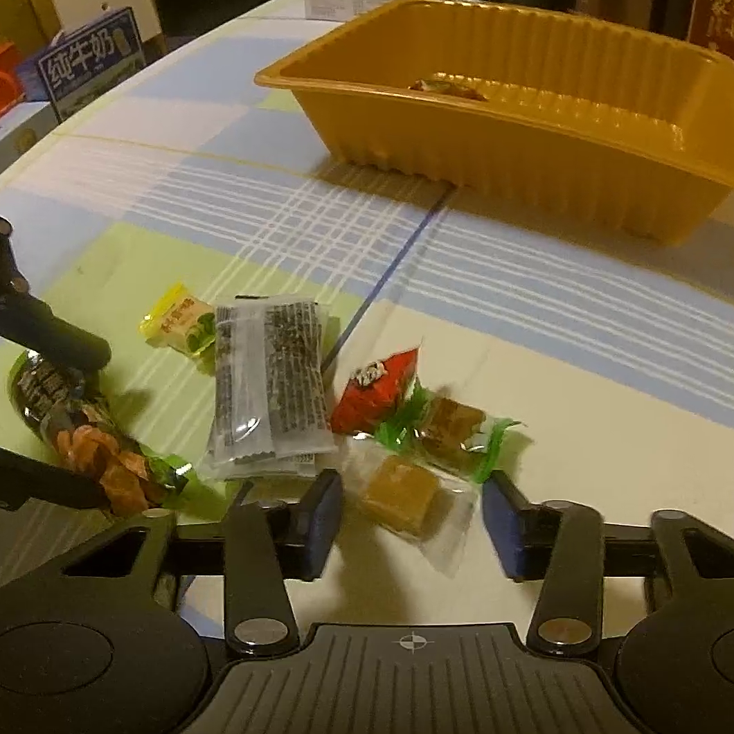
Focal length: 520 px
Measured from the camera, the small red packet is 7 inches away.
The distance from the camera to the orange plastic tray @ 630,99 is 13 inches.
